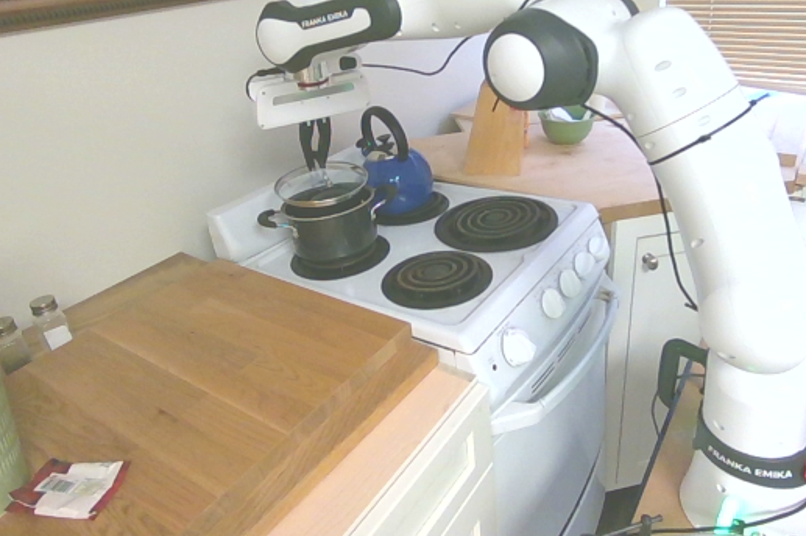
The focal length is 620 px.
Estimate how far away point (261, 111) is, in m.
1.012
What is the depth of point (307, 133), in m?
1.076
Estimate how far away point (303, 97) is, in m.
1.037
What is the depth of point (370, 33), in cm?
76.7
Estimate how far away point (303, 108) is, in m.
1.043
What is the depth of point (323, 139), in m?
1.096
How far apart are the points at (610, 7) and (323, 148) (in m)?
0.594
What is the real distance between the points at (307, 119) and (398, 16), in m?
0.365
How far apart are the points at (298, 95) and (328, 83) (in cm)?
5.4
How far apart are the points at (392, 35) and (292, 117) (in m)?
0.339
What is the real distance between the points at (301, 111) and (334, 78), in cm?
7.8
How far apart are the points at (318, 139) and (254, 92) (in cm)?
14.4
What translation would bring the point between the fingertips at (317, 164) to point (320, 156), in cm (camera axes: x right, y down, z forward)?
0.8, -1.3, -1.6
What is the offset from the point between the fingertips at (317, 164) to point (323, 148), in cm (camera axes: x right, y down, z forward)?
1.5, -2.6, -2.0
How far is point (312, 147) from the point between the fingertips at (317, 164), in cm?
4.3
